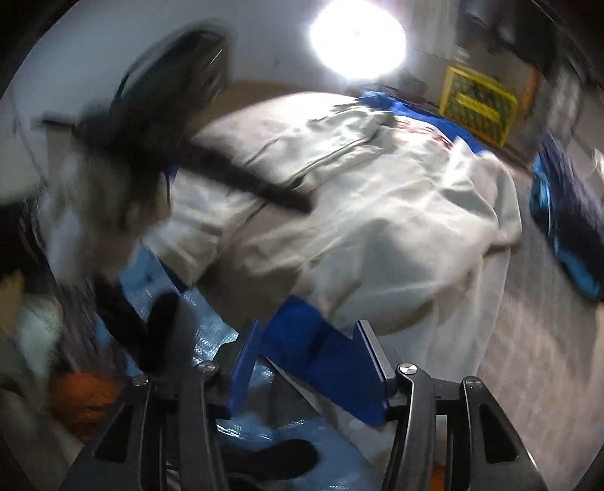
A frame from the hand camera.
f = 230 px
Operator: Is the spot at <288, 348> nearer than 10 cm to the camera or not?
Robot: no
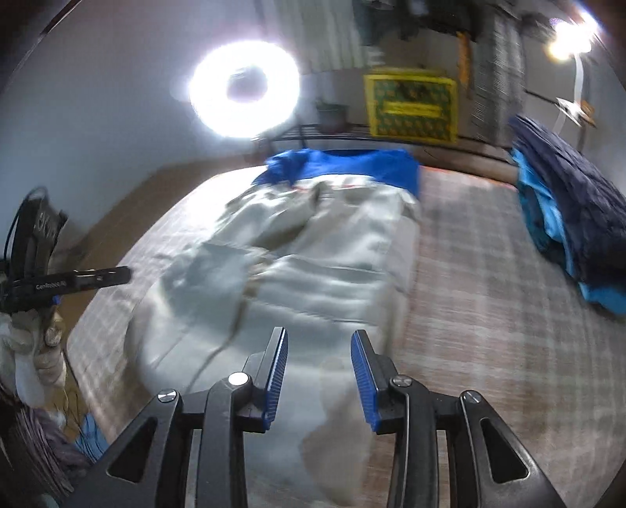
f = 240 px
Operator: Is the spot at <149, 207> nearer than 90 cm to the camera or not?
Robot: no
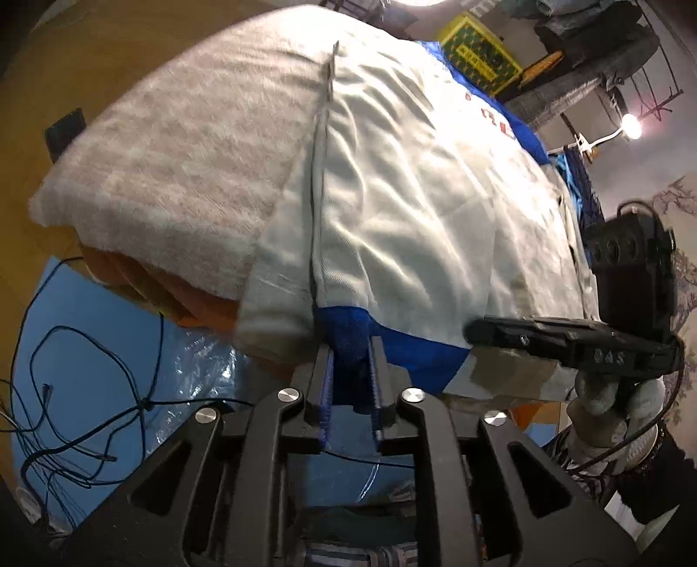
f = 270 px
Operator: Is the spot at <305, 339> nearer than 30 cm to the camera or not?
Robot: yes
